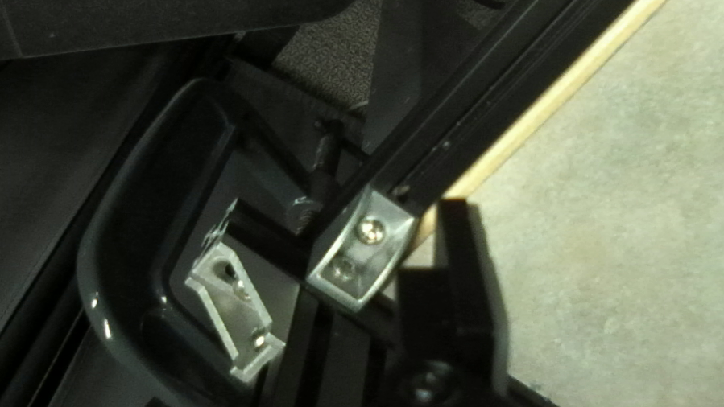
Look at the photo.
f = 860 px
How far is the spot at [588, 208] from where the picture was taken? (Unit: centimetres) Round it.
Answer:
Looks like 26 cm.
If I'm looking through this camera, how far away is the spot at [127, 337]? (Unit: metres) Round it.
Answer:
Close to 0.27 m.
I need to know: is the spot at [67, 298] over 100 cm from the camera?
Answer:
Nope
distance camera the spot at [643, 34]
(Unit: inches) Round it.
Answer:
Looks like 9 in.
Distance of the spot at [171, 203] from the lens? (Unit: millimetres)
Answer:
320 mm or so.
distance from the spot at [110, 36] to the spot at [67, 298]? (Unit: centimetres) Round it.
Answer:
About 33 cm apart.
